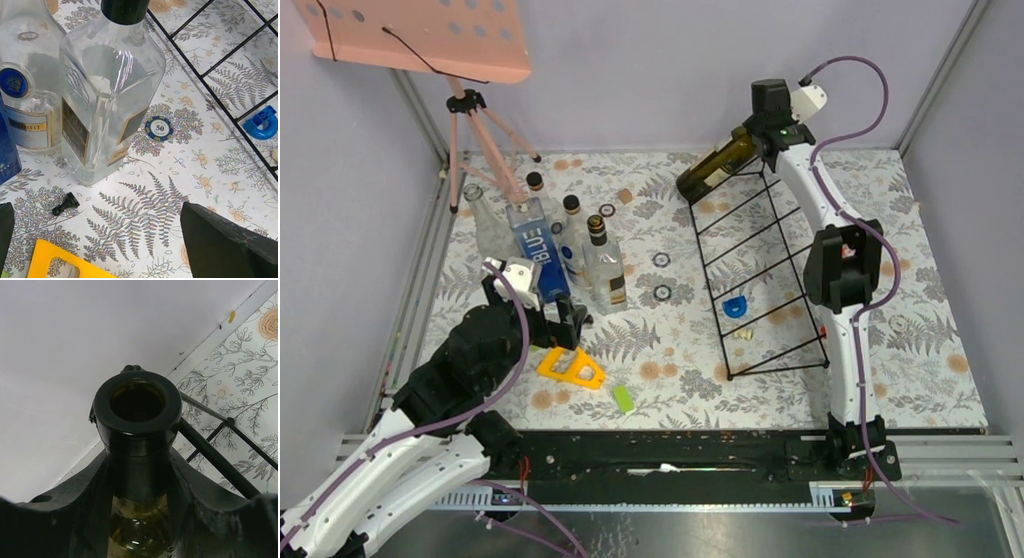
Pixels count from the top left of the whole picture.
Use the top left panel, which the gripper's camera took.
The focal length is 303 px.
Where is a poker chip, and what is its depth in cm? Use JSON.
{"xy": [158, 127], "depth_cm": 42.6}
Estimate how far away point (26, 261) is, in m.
0.34
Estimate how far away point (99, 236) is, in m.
0.36
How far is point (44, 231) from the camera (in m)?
0.35
